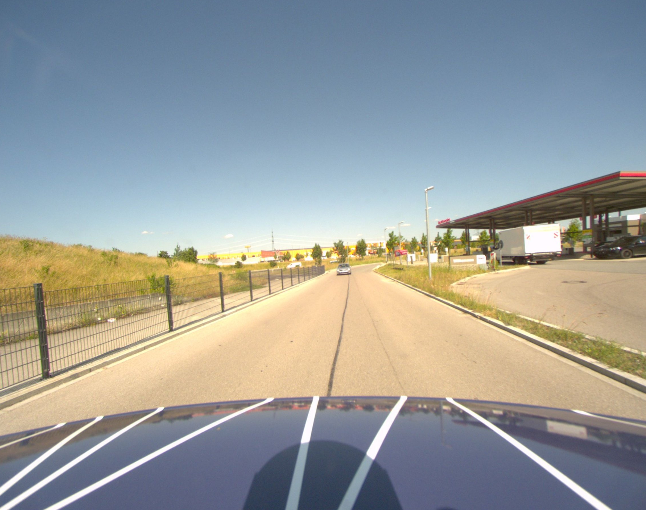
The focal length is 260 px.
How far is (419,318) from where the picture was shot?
7353 mm

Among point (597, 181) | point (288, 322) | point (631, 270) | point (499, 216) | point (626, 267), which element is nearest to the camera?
point (288, 322)

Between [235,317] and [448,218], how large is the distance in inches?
1787

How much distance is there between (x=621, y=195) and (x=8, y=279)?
4286cm

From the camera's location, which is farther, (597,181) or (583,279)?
(597,181)

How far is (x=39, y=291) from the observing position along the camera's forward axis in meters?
11.1

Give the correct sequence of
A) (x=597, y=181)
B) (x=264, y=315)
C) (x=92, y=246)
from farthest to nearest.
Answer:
(x=92, y=246) → (x=597, y=181) → (x=264, y=315)

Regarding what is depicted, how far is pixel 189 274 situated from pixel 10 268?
38.5 feet

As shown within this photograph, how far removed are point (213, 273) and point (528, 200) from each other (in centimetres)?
3347

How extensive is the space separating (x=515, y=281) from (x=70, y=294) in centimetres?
2298

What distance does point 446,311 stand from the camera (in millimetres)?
8207

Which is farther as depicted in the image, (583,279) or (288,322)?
(583,279)

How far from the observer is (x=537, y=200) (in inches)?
1030

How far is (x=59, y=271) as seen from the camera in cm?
1342

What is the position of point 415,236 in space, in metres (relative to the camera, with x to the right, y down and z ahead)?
(23.36, -4.55, 66.99)

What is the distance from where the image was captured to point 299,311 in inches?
359

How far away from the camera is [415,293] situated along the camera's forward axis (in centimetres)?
1278

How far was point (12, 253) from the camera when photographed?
15.4 m

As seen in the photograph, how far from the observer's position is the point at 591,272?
14.8 m

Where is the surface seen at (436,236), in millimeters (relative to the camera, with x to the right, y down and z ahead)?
(29012, -4570, 67548)

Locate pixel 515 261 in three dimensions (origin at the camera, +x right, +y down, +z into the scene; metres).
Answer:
(17.40, 0.60, 23.97)

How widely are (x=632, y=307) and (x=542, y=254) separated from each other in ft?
51.6

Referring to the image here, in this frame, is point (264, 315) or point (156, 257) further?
point (156, 257)
